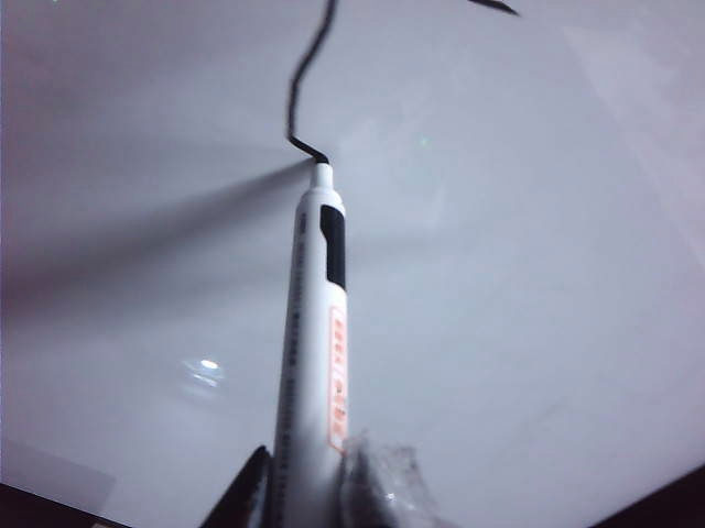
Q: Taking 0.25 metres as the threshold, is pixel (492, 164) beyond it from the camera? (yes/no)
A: No.
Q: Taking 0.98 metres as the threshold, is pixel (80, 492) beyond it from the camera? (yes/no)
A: No.
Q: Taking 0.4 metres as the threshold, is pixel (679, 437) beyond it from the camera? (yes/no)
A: No.
